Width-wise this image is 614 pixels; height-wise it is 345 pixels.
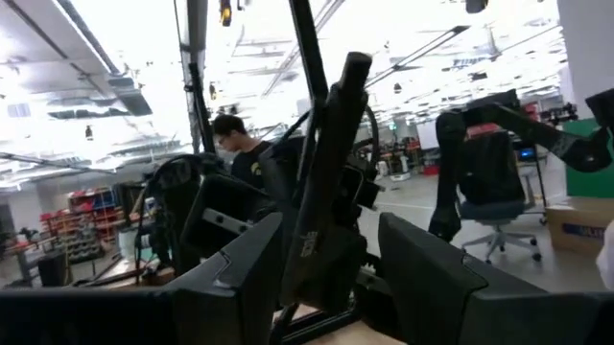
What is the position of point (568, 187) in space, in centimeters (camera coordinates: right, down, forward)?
(259.4, 12.3, 307.4)

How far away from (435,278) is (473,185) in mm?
3252

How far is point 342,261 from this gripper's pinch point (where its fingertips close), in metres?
0.092

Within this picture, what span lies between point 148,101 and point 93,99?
72.2 centimetres

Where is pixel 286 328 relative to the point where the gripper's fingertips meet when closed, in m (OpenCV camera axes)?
(-0.056, 0.293, 0.520)

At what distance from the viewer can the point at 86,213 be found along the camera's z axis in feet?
15.930

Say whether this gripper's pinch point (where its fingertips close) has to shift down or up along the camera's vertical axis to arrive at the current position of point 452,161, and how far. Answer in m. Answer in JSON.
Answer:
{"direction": "up", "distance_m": 0.054}

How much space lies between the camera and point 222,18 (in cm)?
329.9

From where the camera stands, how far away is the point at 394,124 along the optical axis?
5.416 meters

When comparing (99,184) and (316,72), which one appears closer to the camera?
(316,72)

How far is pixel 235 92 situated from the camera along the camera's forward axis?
4806 mm

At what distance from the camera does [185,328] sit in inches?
1.41

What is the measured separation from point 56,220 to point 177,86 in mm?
2764

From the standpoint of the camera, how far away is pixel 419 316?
0.253 feet

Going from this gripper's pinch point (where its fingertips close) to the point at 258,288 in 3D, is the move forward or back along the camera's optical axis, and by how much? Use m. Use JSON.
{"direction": "back", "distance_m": 0.041}

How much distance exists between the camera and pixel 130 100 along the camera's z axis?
4.582 m

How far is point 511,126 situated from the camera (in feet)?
2.094

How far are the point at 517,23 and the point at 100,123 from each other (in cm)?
645.6

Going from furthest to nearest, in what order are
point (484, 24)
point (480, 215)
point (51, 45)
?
1. point (484, 24)
2. point (51, 45)
3. point (480, 215)

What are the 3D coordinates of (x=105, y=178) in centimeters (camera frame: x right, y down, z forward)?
(-324.8, 5.8, 490.4)

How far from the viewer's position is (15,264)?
4343 millimetres

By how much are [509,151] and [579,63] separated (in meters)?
1.101

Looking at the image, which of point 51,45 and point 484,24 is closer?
point 51,45

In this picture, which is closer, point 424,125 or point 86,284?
point 86,284

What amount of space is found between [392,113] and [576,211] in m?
3.125

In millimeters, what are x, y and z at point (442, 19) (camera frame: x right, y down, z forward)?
(1877, -2186, 4327)

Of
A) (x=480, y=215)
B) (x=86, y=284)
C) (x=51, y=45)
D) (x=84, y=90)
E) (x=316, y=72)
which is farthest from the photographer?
(x=84, y=90)
